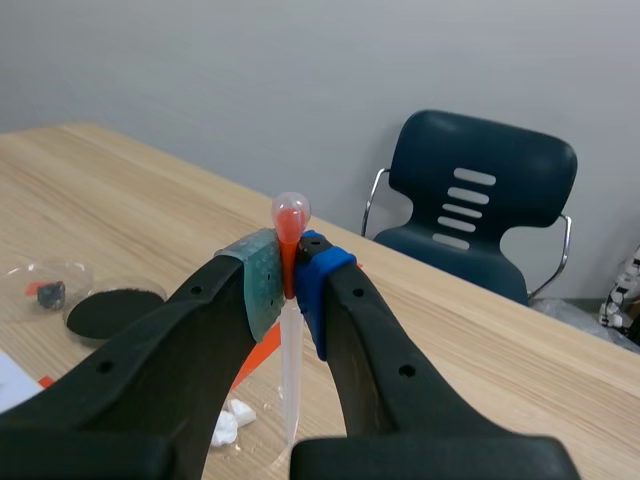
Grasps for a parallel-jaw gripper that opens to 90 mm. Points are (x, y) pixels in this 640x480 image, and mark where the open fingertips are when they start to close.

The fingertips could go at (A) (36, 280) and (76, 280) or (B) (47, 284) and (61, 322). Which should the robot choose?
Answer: B

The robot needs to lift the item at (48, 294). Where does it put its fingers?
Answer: [[33, 299], [74, 302]]

